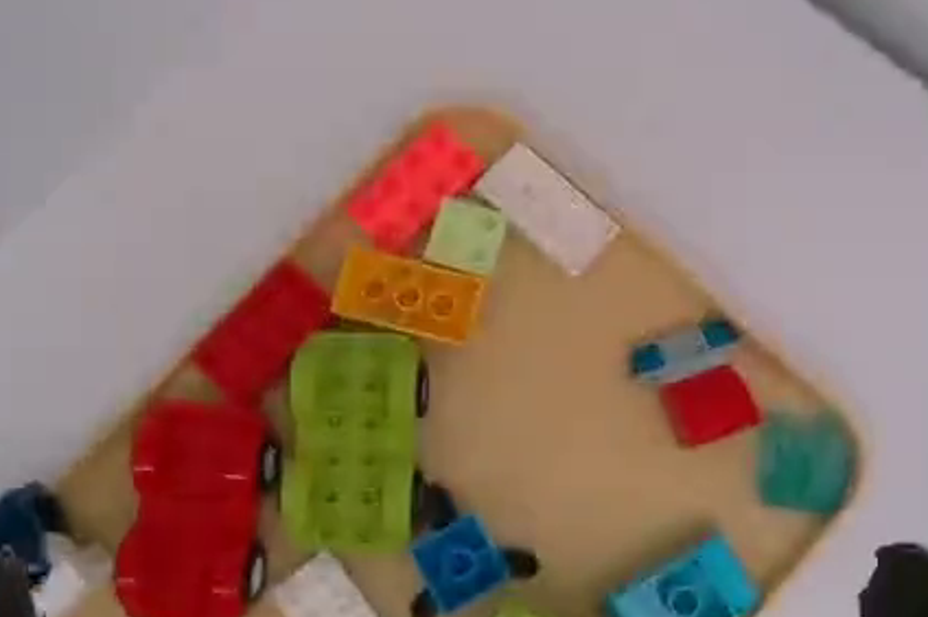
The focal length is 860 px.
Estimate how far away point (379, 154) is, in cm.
43.2
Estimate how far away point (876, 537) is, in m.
0.383
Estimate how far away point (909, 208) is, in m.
0.415
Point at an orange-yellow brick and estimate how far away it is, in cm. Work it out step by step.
Pixel: (399, 294)
Edge pixels: (340, 279), (476, 313)
Apparent span = sqrt((476 - 340)^2 + (313 - 279)^2) = 140 px
Physical span ≈ 6.5 cm
Distance from the camera = focal length * physical span / apparent span = 860 * 6.5 / 140 = 39.9 cm
